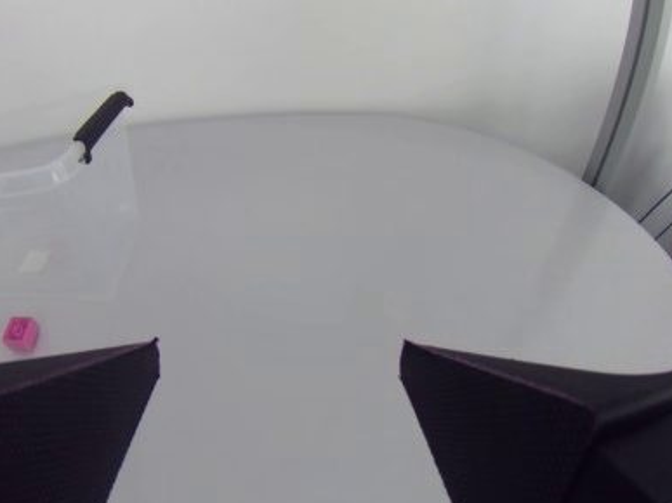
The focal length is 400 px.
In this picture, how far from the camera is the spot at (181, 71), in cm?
61.7 cm
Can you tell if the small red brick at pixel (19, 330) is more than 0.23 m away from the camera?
yep
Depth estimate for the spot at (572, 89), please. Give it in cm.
70.7 cm
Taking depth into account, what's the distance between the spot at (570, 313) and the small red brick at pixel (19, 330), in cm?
58.9 cm
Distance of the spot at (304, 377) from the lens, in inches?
12.7 in
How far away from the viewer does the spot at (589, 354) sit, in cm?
34.6 cm
